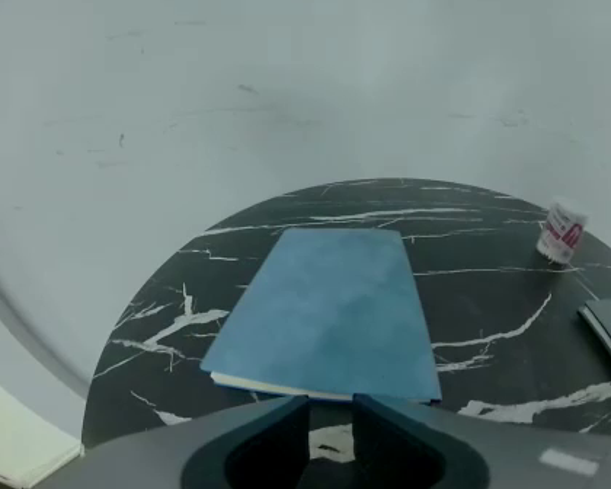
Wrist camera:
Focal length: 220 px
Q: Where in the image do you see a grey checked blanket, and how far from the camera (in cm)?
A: not in view
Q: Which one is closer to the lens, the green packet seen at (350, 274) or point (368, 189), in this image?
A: can't see any green packet
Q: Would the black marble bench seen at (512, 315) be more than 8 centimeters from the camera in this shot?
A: yes
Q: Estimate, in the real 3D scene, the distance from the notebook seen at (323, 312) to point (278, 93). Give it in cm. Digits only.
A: 49.3
